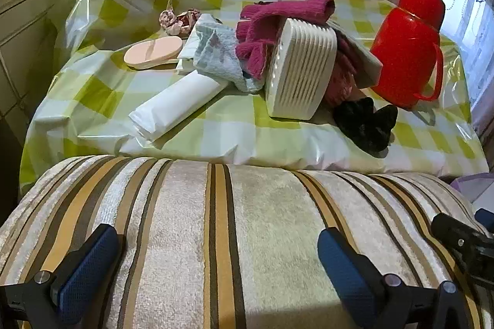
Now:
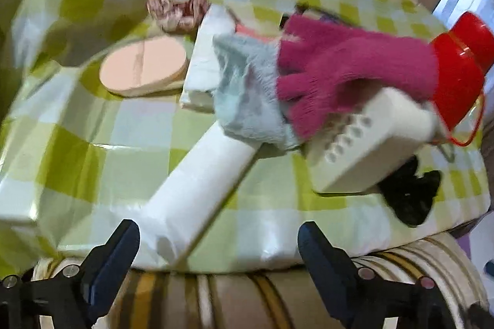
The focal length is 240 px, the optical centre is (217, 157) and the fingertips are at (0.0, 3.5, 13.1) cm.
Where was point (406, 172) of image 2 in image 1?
[362, 110]
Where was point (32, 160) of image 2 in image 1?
[72, 90]
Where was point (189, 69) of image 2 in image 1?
[182, 49]
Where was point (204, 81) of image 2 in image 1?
[190, 53]
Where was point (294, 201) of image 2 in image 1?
[251, 119]
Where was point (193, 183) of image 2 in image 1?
[173, 94]
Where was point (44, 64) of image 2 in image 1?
[87, 47]
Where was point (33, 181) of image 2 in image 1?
[71, 99]
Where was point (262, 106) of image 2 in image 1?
[225, 59]
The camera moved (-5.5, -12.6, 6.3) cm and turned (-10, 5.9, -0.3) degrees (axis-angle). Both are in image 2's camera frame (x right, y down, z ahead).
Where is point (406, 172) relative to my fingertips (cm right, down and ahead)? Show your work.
Same point in image 1: (362, 110)
Lens distortion: too large to triangulate
Depth by eye ≈ 20.4 cm
Right of the camera ≈ 20.9 cm
Down from the camera ≈ 1.7 cm
Offset = (right, down, depth) - fingertips = (20.9, 1.7, 20.4) - (0.0, 3.5, 13.1) = (20.9, -1.8, 7.3) cm
Would closing now pinch that exact spot? no
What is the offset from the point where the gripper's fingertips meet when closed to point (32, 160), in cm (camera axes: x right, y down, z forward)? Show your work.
Same point in image 1: (72, 90)
Lens distortion: too large to triangulate
Depth by eye ≈ 14.6 cm
Right of the camera ≈ -14.4 cm
Down from the camera ≈ 0.3 cm
Offset = (right, down, depth) - fingertips = (-14.4, 0.3, 14.6) - (0.0, 3.5, 13.1) = (-14.4, -3.2, 1.5) cm
Would closing now pinch that exact spot? no
